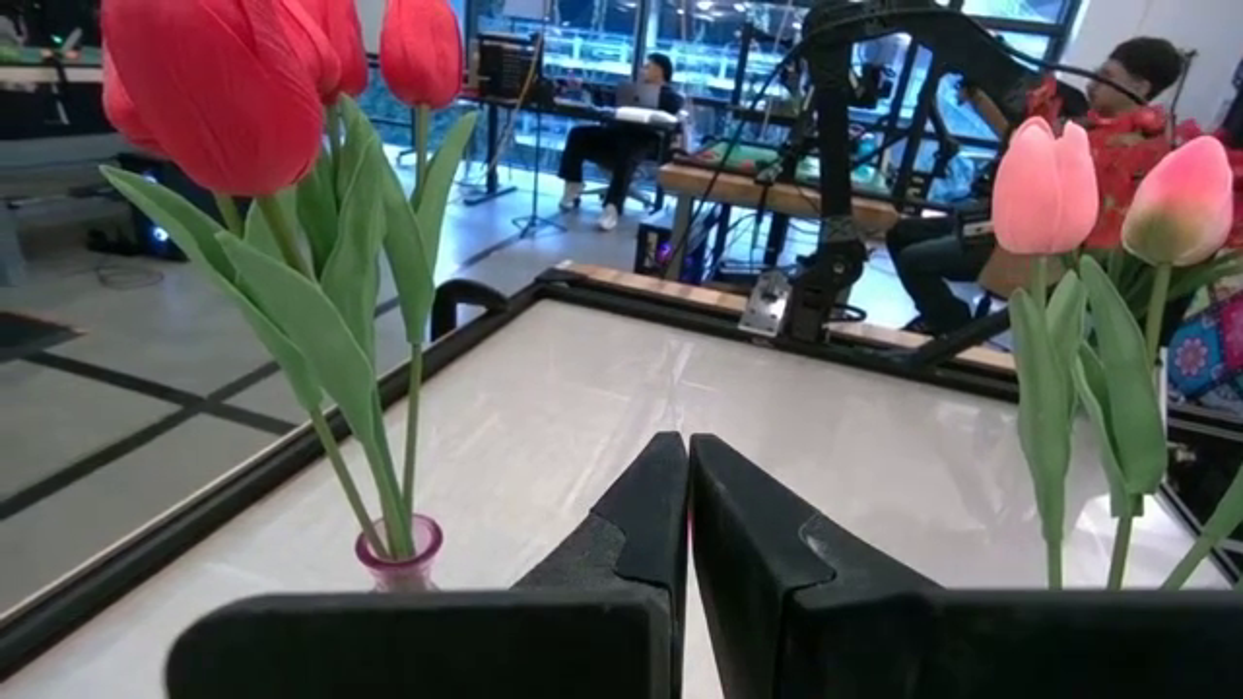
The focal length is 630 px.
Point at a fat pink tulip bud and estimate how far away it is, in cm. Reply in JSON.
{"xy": [420, 37], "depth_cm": 24.5}
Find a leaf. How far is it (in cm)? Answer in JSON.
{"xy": [1137, 426], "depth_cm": 24.7}
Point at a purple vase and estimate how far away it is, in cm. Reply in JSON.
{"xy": [403, 575], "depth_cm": 27.7}
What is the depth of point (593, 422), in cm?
60.3
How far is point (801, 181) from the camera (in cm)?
200.9
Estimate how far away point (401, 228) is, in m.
0.256
